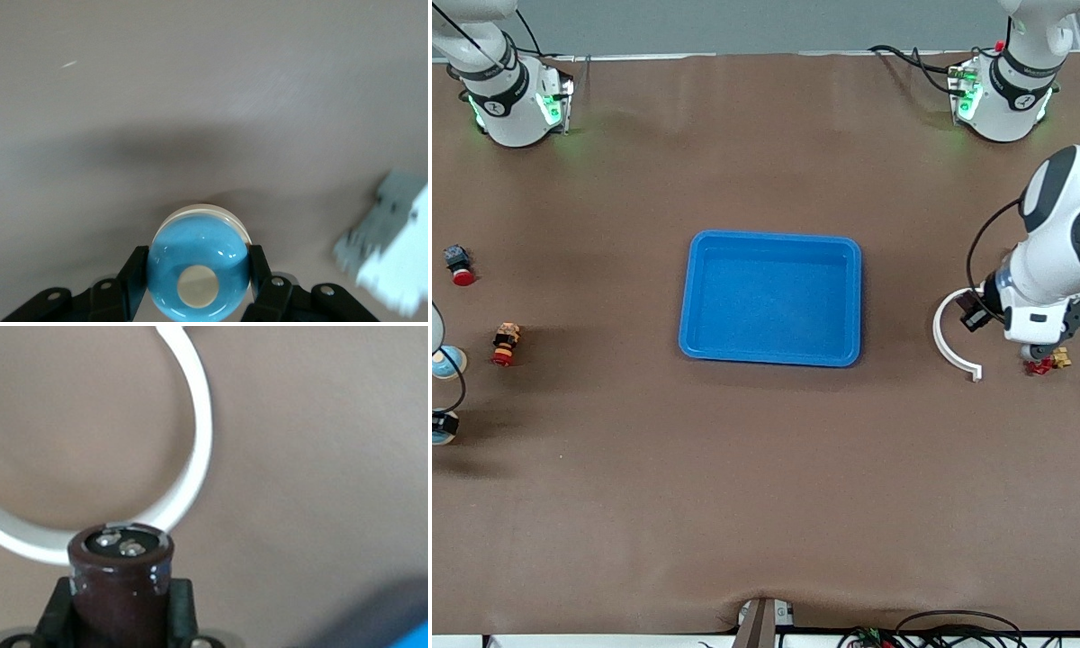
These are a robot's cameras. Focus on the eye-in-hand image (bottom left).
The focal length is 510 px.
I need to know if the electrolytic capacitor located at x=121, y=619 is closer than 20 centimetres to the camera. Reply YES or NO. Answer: YES
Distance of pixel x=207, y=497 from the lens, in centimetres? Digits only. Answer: 30.7
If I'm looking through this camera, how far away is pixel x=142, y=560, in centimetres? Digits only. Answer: 13.3
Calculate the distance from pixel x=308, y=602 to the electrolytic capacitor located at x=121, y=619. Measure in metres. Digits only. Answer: 0.221
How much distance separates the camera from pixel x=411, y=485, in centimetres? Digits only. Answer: 30.8
